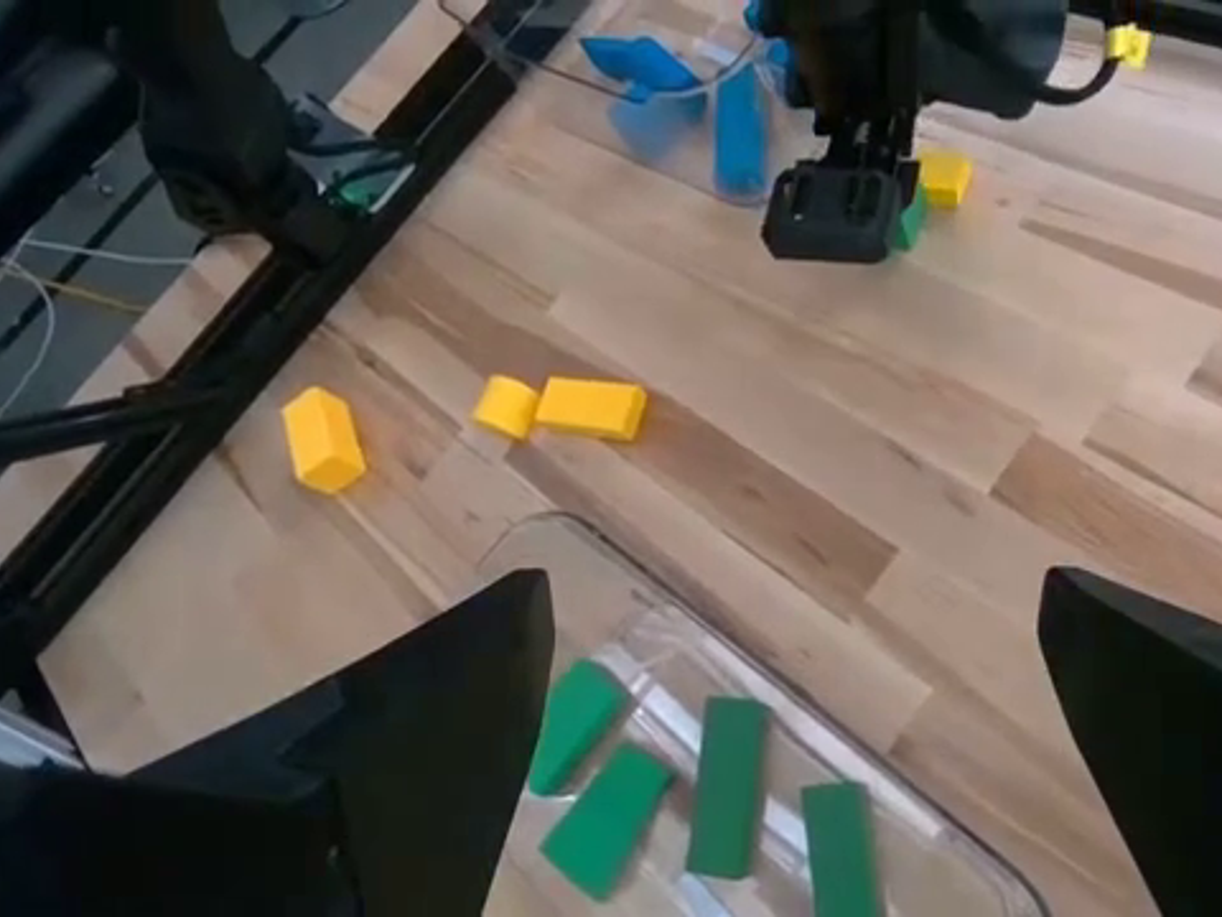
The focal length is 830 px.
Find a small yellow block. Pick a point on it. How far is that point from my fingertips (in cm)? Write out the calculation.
Where the fingertips would meet: pixel (811, 601), depth: about 10.9 cm
Small yellow block: pixel (324, 449), depth: about 51.8 cm
Forward = object depth - fingertip depth = 51.8 - 10.9 = 40.9 cm
Right of the fingertips: about -26.5 cm
Down from the fingertips: about -2.5 cm
Straight-line distance = sqrt(forward^2 + right^2 + down^2) = sqrt(40.9^2 + (-26.5)^2 + (-2.5)^2) = 48.8 cm
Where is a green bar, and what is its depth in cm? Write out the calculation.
Position in the image: (833, 801)
Edge pixels: (811, 855), (874, 847)
Size in pixels = sqrt((874 - 811)^2 + (855 - 847)^2) = 64 px
Actual size: about 2.7 cm
Depth = focal length * actual size / size in pixels = 830 * 2.7 / 64 = 35.0 cm
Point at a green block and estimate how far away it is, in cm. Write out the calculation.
Position in the image: (596, 836)
Edge pixels: (582, 795), (638, 840)
Size in pixels = sqrt((638 - 582)^2 + (840 - 795)^2) = 72 px
Actual size: about 3.3 cm
Depth = focal length * actual size / size in pixels = 830 * 3.3 / 72 = 38.0 cm
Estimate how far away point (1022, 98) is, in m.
0.34
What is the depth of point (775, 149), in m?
0.52
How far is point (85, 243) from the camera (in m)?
2.56
